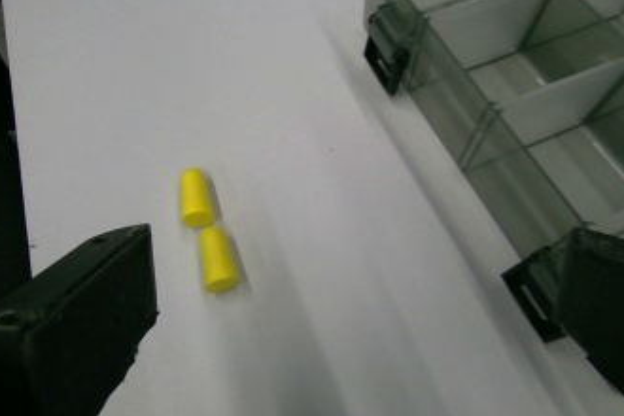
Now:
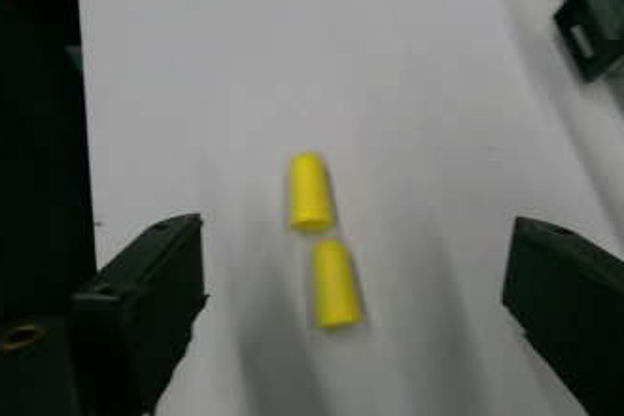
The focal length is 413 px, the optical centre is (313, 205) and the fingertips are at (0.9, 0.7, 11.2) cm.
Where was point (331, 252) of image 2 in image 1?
[212, 235]
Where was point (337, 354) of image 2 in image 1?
[225, 310]
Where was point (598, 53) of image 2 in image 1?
[390, 74]
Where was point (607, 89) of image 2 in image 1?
[410, 99]
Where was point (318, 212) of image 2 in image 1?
[201, 207]
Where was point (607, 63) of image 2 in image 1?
[397, 80]
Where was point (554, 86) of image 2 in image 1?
[374, 101]
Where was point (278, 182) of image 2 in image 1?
[173, 192]
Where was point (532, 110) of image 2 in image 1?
[359, 119]
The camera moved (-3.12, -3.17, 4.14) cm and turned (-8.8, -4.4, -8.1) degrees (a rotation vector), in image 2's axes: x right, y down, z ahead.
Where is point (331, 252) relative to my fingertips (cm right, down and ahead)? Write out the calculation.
Same point in image 1: (212, 235)
Lens distortion: small
With the camera's turn undone = (212, 235) rotated by (8.8, 4.4, 8.1) degrees = (246, 159)
Parallax in y = 159 - 252 = -93 px
Pixels from centre = 159 - 205 = -46 px
Depth = (focal length · move down - pixels from centre · move ahead) / parallax = (413 · (-3.17) - (-46) · 4.14) / (-93) = (-1309.21 - (-190.44)) / (-93) = -1118.77 / (-93) = 12.0 cm
Right of the camera = (x - centre x) · depth / focal length = (331 - 313) · 12.0 / 413 = 0.5 cm
Down from the camera = (y - centre y) · depth / focal length = (252 - 205) · 12.0 / 413 = 1.4 cm
Offset = (right, down, depth) - fingertips = (0.5, 1.4, 12.0) - (0.9, 0.7, 11.2) = (-0.4, 0.7, 0.8) cm
Between the fingers? maybe
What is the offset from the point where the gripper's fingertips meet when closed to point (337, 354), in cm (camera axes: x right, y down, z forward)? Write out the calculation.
Same point in image 1: (225, 310)
Lens distortion: small
With the camera's turn undone = (225, 310) rotated by (8.8, 4.4, 8.1) degrees = (250, 233)
Parallax in y = 233 - 354 = -121 px
Pixels from centre = 233 - 205 = 28 px
Depth = (focal length · move down - pixels from centre · move ahead) / parallax = (413 · (-3.17) - 28 · 4.14) / (-121) = (-1309.21 - 115.92) / (-121) = -1425.13 / (-121) = 11.8 cm
Right of the camera = (x - centre x) · depth / focal length = (337 - 313) · 11.8 / 413 = 0.7 cm
Down from the camera = (y - centre y) · depth / focal length = (354 - 205) · 11.8 / 413 = 4.3 cm
Offset = (right, down, depth) - fingertips = (0.7, 4.3, 11.8) - (0.9, 0.7, 11.2) = (-0.2, 3.6, 0.6) cm
Between the fingers? no
